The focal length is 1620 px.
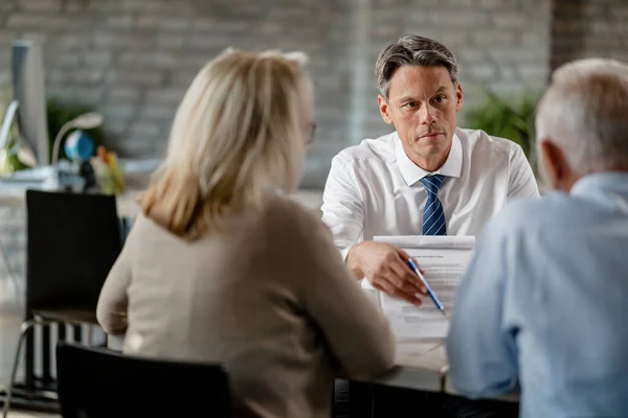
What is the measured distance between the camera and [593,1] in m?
10.3

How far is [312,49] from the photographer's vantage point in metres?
10.5

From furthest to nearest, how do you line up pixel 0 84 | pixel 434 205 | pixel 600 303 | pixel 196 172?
pixel 0 84 > pixel 434 205 > pixel 196 172 > pixel 600 303

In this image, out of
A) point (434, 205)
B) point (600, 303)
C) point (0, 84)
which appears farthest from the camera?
point (0, 84)

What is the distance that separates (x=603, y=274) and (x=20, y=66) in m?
5.35

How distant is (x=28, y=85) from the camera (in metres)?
7.20

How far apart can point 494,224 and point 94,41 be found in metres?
8.40

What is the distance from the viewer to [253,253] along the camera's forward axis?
8.23ft

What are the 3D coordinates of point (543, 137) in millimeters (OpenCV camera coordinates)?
(344, -107, 2427)

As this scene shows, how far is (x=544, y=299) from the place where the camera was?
2230 mm

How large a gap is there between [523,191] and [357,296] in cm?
194

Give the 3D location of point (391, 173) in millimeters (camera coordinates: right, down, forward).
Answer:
(211, -95, 4390)

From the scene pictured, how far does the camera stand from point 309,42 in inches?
414

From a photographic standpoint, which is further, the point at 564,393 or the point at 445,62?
the point at 445,62

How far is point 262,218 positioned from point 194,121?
0.20 m

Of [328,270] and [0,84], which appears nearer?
[328,270]

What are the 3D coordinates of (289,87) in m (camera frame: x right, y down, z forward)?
(-0.04, -0.20, 2.63)

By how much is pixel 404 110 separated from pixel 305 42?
6301mm

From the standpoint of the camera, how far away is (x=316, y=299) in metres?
2.54

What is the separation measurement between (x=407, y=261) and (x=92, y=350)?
109 centimetres

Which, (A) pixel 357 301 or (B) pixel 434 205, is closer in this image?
(A) pixel 357 301

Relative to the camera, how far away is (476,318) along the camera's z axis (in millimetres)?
2393

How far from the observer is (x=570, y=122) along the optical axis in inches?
91.9
